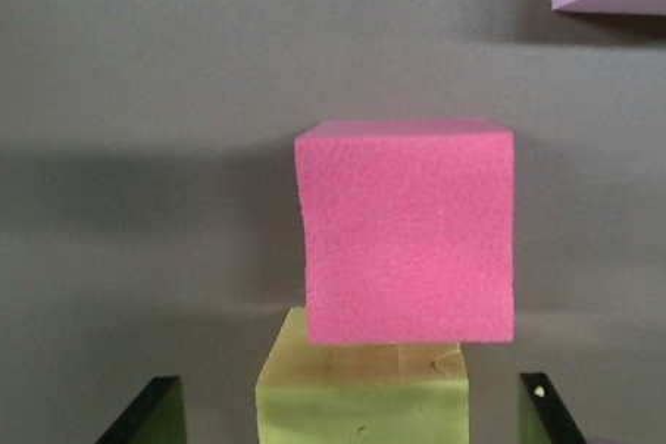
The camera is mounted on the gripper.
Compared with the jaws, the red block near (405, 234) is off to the right.
